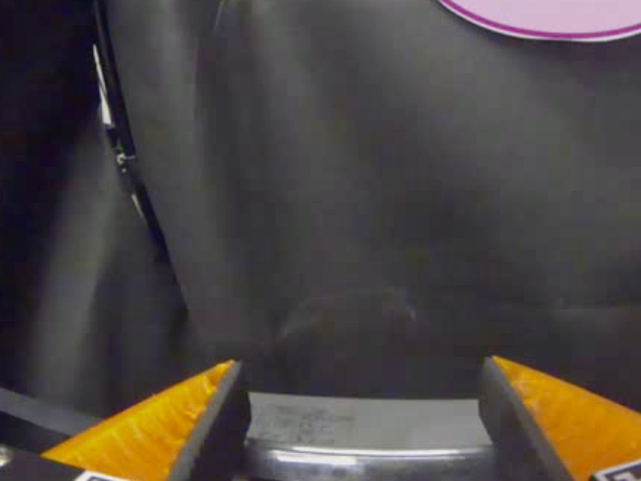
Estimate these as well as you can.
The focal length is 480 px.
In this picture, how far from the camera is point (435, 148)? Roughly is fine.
12 in

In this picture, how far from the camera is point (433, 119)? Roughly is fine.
12 in

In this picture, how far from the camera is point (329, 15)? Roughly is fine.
11 in

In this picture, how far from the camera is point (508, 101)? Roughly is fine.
11 in

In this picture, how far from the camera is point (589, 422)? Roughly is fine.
4 in

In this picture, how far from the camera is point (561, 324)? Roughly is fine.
14 in

